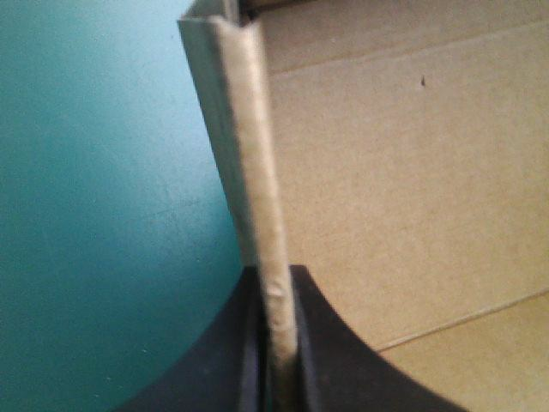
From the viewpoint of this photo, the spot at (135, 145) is 13.2 inches away.
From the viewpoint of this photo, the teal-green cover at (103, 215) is 12.7 inches away.
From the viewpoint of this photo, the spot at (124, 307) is 12.4 inches away.
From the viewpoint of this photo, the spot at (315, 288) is 3.9 inches away.
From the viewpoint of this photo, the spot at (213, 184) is 13.4 inches away.
